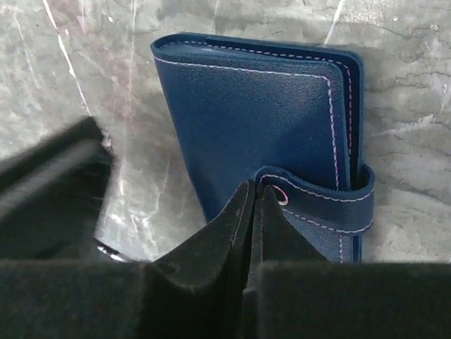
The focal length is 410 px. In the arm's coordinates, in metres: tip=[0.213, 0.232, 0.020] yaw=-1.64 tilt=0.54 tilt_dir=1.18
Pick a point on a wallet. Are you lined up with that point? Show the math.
Wallet: pixel (265, 98)
Where the gripper would land: (286, 157)
Gap right in the image ≈ -0.001 m
Gap up in the image ≈ 0.036 m
Image right, in the arm's axes = (cos(yaw), sin(yaw)) = (cos(-1.64), sin(-1.64)) = (-0.069, -0.998)
Image up, in the arm's axes = (-sin(yaw), cos(yaw)) = (0.998, -0.069)
Move = gap right × image right + gap up × image up = -0.001 × (-0.069, -0.998) + 0.036 × (0.998, -0.069) = (0.036, -0.001) m
Target = tip + move = (0.213, 0.232) + (0.036, -0.001) = (0.249, 0.231) m
Length of the move = √(0.036² + (-0.001)²) = 0.036 m
Lined up (within 0.02 m)? 0.036 ≥ 0.02, so no
